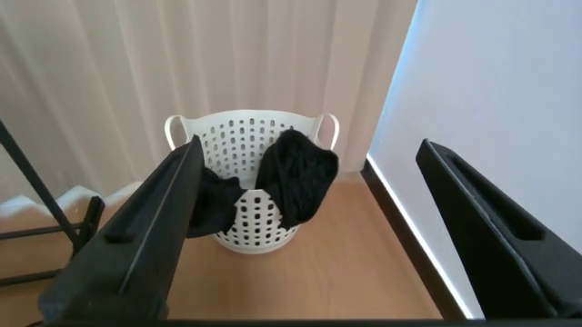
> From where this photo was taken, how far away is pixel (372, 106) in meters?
1.011 metres
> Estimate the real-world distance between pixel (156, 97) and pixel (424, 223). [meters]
0.874 metres
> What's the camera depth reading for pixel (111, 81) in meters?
0.809 metres
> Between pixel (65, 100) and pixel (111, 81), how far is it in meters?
0.125 metres
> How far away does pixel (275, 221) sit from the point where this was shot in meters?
0.804 metres
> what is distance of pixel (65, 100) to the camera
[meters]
0.784 metres
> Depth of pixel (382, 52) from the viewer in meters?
0.883 metres
